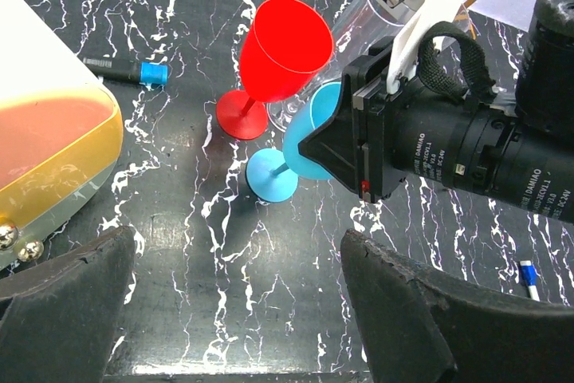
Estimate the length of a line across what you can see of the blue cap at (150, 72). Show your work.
Real size ≈ 3.4 cm
Edges: (140, 72), (168, 74)
Size in pixels = sqrt((168 - 140)^2 + (74 - 72)^2) = 28 px
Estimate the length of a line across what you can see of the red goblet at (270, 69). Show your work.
Real size ≈ 7.0 cm
Edges: (240, 57), (304, 84)
Size in pixels = sqrt((304 - 240)^2 + (84 - 57)^2) = 69 px
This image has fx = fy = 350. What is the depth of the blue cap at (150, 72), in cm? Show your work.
Depth = focal length * real size / size in pixels = 350 * 3.4 / 28 = 42.5 cm
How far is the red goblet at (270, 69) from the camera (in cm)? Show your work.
Depth = focal length * real size / size in pixels = 350 * 7.0 / 69 = 35.5 cm
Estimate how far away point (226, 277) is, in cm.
40.9
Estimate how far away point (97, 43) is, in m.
0.437
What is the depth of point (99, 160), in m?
0.281
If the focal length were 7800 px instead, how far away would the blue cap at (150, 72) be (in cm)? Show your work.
Depth = focal length * real size / size in pixels = 7800 * 3.4 / 28 = 947.1 cm
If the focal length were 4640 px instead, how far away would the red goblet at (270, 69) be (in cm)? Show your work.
Depth = focal length * real size / size in pixels = 4640 * 7.0 / 69 = 470.7 cm
